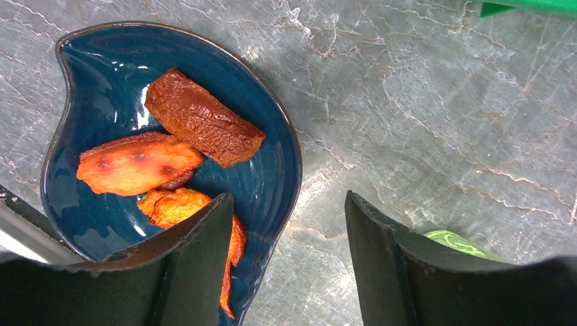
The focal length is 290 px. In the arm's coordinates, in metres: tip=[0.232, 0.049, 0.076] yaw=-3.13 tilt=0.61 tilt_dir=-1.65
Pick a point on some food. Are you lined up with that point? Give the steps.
Food: pixel (187, 110)
Spot straight below the gripper: (284, 175)
Offset right in the image ≈ -0.058 m
Offset up in the image ≈ 0.043 m
Image right, in the arm's axes = (cos(yaw), sin(yaw)) = (cos(-3.13), sin(-3.13)) = (-1.000, -0.012)
Image up, in the arm's axes = (-sin(yaw), cos(yaw)) = (0.012, -1.000)
Move = offset right × image right + offset up × image up = -0.058 × (-1.000, -0.012) + 0.043 × (0.012, -1.000) = (0.059, -0.042) m
Goal = tip + move = (0.232, 0.049) + (0.059, -0.042) = (0.291, 0.007) m
Length of the move = √(0.059² + (-0.042)²) = 0.072 m
Lined up (within 0.02 m)? 0.072 ≥ 0.02, so no
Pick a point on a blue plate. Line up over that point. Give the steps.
Blue plate: pixel (115, 56)
Spot straight below the gripper: (284, 175)
Offset right in the image ≈ -0.097 m
Offset up in the image ≈ 0.073 m
Image right, in the arm's axes = (cos(yaw), sin(yaw)) = (cos(-3.13), sin(-3.13)) = (-1.000, -0.012)
Image up, in the arm's axes = (-sin(yaw), cos(yaw)) = (0.012, -1.000)
Move = offset right × image right + offset up × image up = -0.097 × (-1.000, -0.012) + 0.073 × (0.012, -1.000) = (0.098, -0.072) m
Goal = tip + move = (0.232, 0.049) + (0.098, -0.072) = (0.330, -0.023) m
Length of the move = √(0.098² + (-0.072)²) = 0.122 m
Lined up before the move (within 0.02 m)? 0.122 ≥ 0.02, so no
